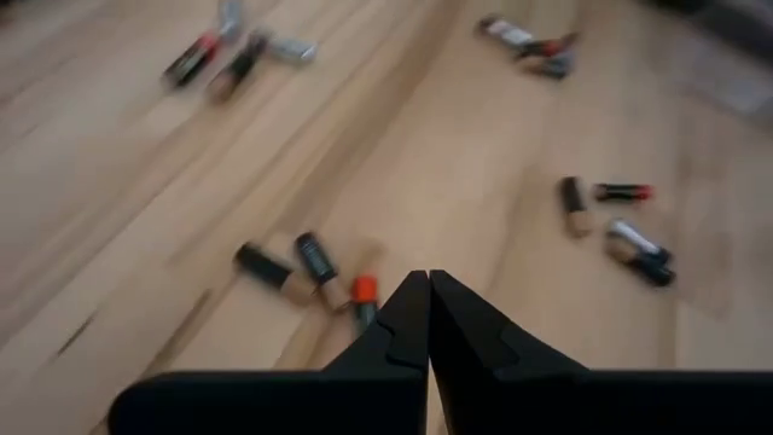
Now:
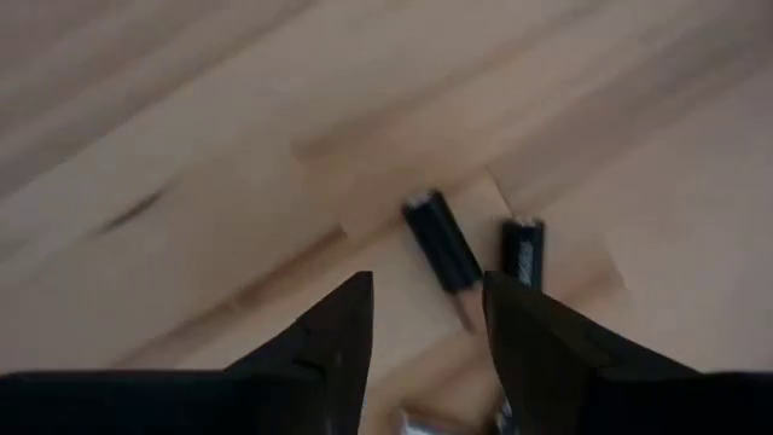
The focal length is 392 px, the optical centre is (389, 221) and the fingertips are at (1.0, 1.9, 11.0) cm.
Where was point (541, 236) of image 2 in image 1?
[316, 238]
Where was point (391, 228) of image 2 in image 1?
[237, 277]
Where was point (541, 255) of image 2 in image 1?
[324, 250]
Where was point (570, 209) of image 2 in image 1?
[339, 224]
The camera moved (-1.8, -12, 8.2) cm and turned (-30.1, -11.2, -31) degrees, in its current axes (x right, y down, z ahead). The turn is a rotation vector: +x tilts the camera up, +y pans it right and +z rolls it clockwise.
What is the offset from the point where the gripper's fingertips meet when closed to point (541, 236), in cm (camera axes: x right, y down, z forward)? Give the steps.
Same point in image 1: (316, 238)
Lens distortion: small
With the camera's turn undone = (316, 238) rotated by (30.1, 11.2, 31) degrees = (449, 2)
Disparity in y = 2 - 236 = -234 px
Pixels from centre = 2 - 221 = -219 px
Depth = (focal length * move down - pixels from centre * move ahead) / disparity = (392 * (-12) - (-219) * 8.2) / (-234) = (-4704 - (-1795.8)) / (-234) = -2908.2 / (-234) = 12.4 cm
Right of the camera = (x - centre x) * depth / focal length = (541 - 389) * 12.4 / 392 = 4.8 cm
Down from the camera = (y - centre y) * depth / focal length = (236 - 221) * 12.4 / 392 = 0.5 cm
Offset = (right, down, depth) - fingertips = (4.8, 0.5, 12.4) - (1.0, 1.9, 11.0) = (3.8, -1.4, 1.4) cm
Would the fingertips close on that exact spot? no
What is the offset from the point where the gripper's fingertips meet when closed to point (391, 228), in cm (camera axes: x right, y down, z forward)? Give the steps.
Same point in image 1: (237, 277)
Lens distortion: small
With the camera's turn undone = (237, 277) rotated by (30.1, 11.2, 31) degrees = (356, 1)
Disparity in y = 1 - 228 = -227 px
Pixels from centre = 1 - 221 = -220 px
Depth = (focal length * move down - pixels from centre * move ahead) / disparity = (392 * (-12) - (-220) * 8.2) / (-227) = (-4704 - (-1804)) / (-227) = -2900 / (-227) = 12.8 cm
Right of the camera = (x - centre x) * depth / focal length = (391 - 389) * 12.8 / 392 = 0.1 cm
Down from the camera = (y - centre y) * depth / focal length = (228 - 221) * 12.8 / 392 = 0.2 cm
Offset = (right, down, depth) - fingertips = (0.1, 0.2, 12.8) - (1.0, 1.9, 11.0) = (-0.9, -1.7, 1.8) cm
Would the fingertips close on that exact spot? no
